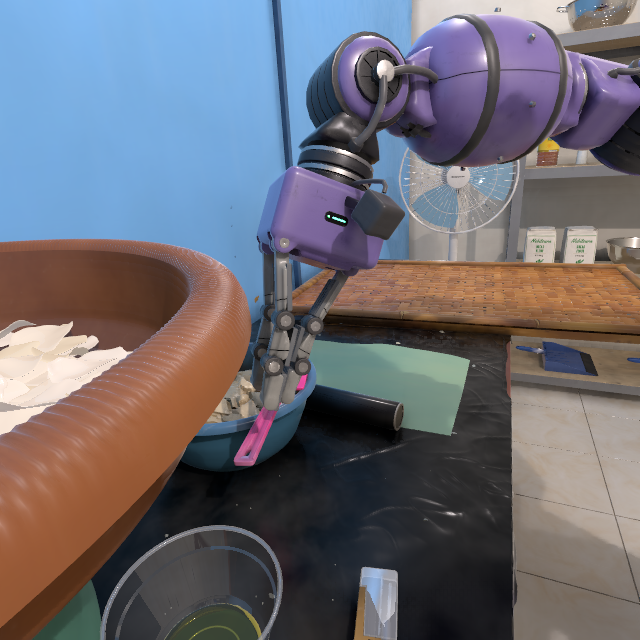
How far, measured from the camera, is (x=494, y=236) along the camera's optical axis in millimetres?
2194

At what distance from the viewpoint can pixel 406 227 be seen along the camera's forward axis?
7.488 feet

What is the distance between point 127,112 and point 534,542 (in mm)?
1431

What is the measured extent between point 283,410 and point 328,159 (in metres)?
0.235

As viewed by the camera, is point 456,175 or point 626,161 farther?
point 456,175

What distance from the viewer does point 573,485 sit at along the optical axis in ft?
4.702

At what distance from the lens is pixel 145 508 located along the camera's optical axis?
135 mm

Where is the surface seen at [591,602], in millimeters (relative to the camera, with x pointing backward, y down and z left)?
(-1060, 700, -673)

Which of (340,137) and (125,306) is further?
(340,137)

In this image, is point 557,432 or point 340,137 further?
point 557,432

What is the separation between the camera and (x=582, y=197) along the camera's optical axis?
1.993 m

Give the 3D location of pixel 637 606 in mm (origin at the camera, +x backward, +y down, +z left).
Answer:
(-1045, 700, -775)

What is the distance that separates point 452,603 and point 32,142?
589 mm

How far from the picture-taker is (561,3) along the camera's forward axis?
1.793 meters

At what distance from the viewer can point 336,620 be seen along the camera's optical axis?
12.05 inches

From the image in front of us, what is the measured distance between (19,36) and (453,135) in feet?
1.479

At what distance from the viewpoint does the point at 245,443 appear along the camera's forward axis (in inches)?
14.15

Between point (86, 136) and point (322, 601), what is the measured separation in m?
0.556

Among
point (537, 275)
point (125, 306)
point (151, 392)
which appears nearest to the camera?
point (151, 392)

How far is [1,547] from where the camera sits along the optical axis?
6.0 cm

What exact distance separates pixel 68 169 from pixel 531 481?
157.7 cm

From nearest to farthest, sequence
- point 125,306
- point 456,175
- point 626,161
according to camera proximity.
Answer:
point 125,306 < point 626,161 < point 456,175

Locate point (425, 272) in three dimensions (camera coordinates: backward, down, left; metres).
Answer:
(-1.154, -0.128, -0.285)
